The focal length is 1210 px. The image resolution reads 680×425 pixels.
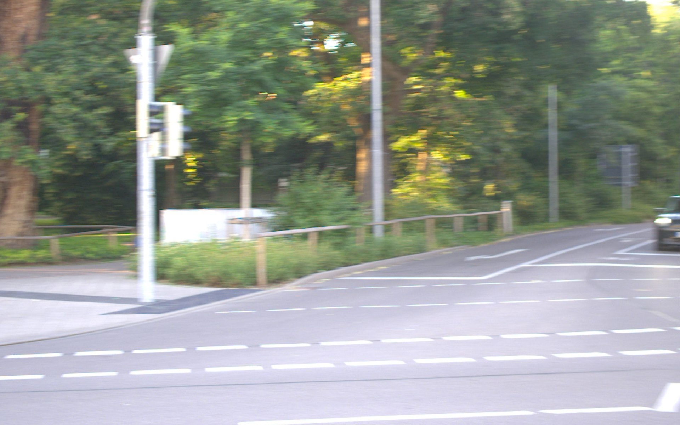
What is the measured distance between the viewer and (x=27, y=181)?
32.7 metres

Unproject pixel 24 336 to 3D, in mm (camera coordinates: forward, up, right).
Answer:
(15454, -1630, -3986)

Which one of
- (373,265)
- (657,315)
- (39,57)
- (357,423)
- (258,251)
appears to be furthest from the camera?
(39,57)

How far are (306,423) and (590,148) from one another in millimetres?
55224

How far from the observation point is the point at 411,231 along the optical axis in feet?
99.7

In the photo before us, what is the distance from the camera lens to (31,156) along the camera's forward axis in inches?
1284

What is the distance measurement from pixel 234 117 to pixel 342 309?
696cm

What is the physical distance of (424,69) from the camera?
35083mm

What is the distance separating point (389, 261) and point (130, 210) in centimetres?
3505

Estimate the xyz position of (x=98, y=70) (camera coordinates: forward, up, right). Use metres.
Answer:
(30.96, 3.49, -6.09)

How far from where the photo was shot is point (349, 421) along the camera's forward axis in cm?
910

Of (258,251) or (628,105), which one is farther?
(628,105)

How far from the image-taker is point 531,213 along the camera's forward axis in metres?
47.2

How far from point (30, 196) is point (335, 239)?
36.9ft

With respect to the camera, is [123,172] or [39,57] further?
[123,172]

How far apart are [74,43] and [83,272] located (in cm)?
913

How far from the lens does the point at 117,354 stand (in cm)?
1364

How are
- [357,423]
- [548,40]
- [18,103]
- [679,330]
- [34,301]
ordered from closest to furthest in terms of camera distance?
[357,423] < [679,330] < [34,301] < [18,103] < [548,40]

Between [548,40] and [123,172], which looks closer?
[548,40]

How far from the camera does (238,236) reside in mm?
27556

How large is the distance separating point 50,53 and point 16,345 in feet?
57.9

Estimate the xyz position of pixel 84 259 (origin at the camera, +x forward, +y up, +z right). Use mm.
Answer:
(31266, -1299, -6514)

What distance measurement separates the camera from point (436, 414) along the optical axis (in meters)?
9.25
